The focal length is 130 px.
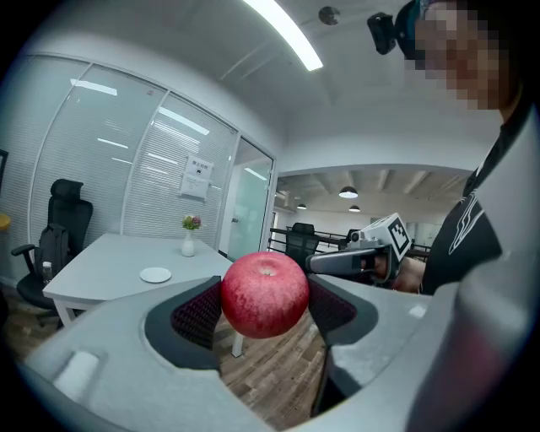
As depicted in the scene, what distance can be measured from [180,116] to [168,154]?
524 mm

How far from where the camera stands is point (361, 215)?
13.548ft

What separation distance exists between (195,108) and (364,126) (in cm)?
265.4

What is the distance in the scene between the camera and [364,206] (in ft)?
13.500

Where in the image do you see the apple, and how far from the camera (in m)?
[264, 293], 0.069 m

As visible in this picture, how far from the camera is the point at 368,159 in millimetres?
1594

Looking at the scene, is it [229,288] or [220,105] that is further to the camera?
[220,105]

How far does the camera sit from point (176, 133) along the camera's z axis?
112.3 centimetres

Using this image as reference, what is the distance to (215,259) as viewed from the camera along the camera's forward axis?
91.5 cm

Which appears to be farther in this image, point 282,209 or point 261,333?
point 282,209

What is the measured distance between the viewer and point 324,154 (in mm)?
2049

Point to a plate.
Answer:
[154, 275]

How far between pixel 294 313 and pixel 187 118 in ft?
6.400

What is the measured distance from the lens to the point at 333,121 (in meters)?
2.016

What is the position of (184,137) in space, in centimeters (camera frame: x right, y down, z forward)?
(-99.9, -91.8, 119.8)

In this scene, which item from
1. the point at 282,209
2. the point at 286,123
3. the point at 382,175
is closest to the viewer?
the point at 286,123

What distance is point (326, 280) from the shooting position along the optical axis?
0.238ft

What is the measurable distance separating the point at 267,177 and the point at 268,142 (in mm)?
708

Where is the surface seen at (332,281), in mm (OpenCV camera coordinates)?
(39, 42, 70)
